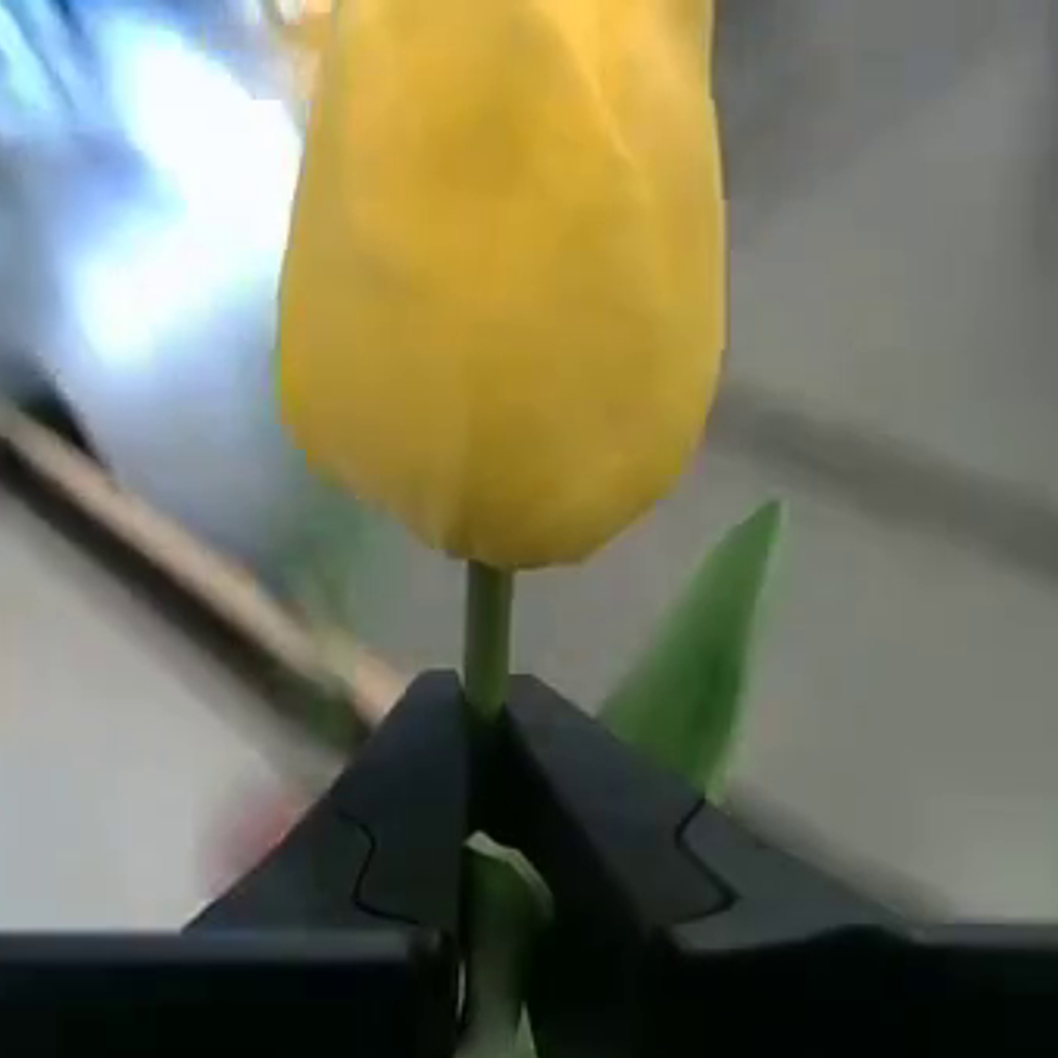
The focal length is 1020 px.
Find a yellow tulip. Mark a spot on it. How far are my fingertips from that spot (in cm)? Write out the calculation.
Where the fingertips would meet: at (501, 723), depth ≈ 10.9 cm
Yellow tulip: at (507, 238), depth ≈ 8.0 cm
Ahead = object depth - fingertip depth = 8.0 - 10.9 = -2.9 cm
Right of the fingertips ≈ -0.2 cm
Down from the fingertips ≈ -4.3 cm
Distance = √(ahead² + right² + down²) = √((-2.9)² + (-0.2)² + (-4.3)²) = 5.2 cm
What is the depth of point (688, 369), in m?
0.09
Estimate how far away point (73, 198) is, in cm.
313.2
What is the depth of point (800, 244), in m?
2.20
